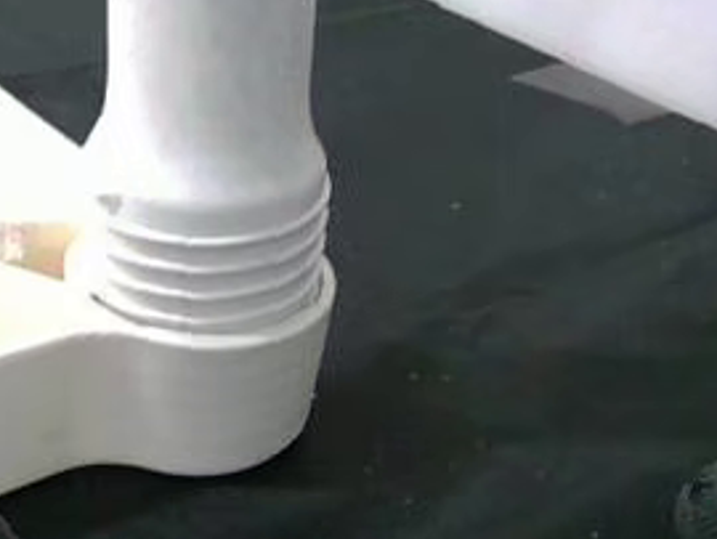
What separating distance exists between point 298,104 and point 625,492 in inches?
4.93

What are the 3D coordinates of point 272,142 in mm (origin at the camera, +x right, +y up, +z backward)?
(-17, 24, -210)

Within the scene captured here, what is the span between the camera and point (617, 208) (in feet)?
1.297

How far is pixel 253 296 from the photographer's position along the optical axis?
0.713 feet

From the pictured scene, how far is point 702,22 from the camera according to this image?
45.3cm

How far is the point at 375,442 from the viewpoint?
261mm

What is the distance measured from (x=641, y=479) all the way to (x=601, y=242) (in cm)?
12.0

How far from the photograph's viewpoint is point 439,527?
0.239 metres

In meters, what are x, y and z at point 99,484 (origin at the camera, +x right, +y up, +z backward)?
(-0.057, -0.048, -0.233)

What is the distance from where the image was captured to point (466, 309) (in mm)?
322

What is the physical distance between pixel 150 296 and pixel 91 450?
4.0 centimetres

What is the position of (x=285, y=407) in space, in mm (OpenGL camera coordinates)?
(-16, -31, -236)

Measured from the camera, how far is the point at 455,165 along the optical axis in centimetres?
41.0

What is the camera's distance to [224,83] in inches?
7.98

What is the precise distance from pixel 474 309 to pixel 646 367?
52 mm

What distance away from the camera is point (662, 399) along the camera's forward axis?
0.298m
